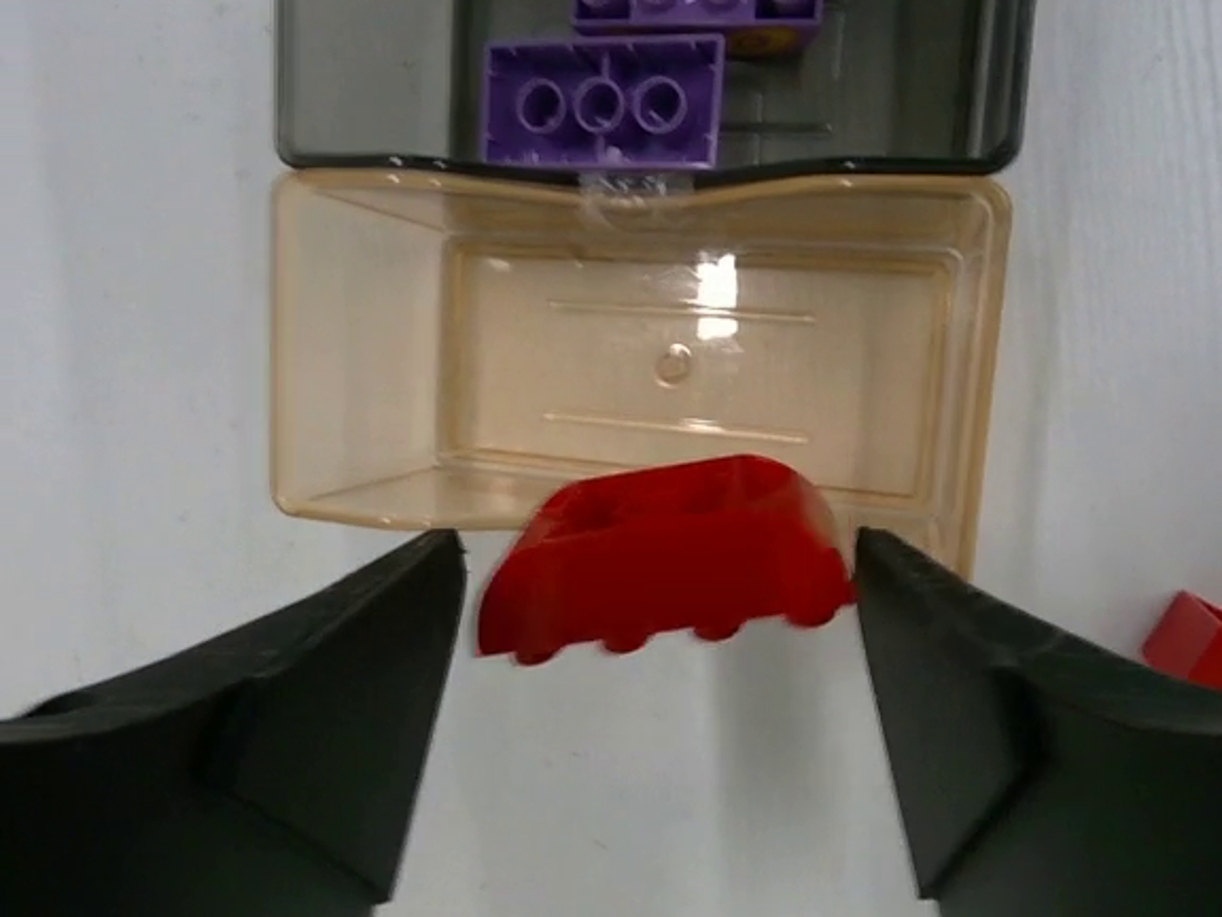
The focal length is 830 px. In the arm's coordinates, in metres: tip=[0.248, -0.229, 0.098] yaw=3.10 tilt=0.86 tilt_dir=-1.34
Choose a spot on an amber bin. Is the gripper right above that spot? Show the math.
Amber bin: pixel (489, 340)
Spot straight below the gripper: (652, 548)
Error right in the image ≈ -0.080 m
Error up in the image ≈ 0.044 m
Image right, in the arm's axes = (cos(yaw), sin(yaw)) = (cos(3.10), sin(3.10)) = (-0.999, 0.042)
Image up, in the arm's axes = (-sin(yaw), cos(yaw)) = (-0.042, -0.999)
Move = error right * image right + error up * image up = -0.080 * (-0.999, 0.042) + 0.044 * (-0.042, -0.999) = (0.078, -0.047) m
New position = tip + move = (0.248, -0.229) + (0.078, -0.047) = (0.326, -0.276) m
Distance to move = sqrt(0.078^2 + (-0.047)^2) = 0.091 m
Lined up (within 0.02 m)? 0.091 >= 0.02, so no
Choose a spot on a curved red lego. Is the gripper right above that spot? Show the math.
Curved red lego: pixel (705, 546)
Spot straight below the gripper: (652, 548)
Error right in the image ≈ 0.014 m
Error up in the image ≈ 0.004 m
Image right, in the arm's axes = (cos(yaw), sin(yaw)) = (cos(3.10), sin(3.10)) = (-0.999, 0.042)
Image up, in the arm's axes = (-sin(yaw), cos(yaw)) = (-0.042, -0.999)
Move = error right * image right + error up * image up = 0.014 * (-0.999, 0.042) + 0.004 * (-0.042, -0.999) = (-0.014, -0.003) m
New position = tip + move = (0.248, -0.229) + (-0.014, -0.003) = (0.234, -0.232) m
Distance to move = sqrt((-0.014)^2 + (-0.003)^2) = 0.014 m
Lined up (within 0.02 m)? 0.014 < 0.02, so yes
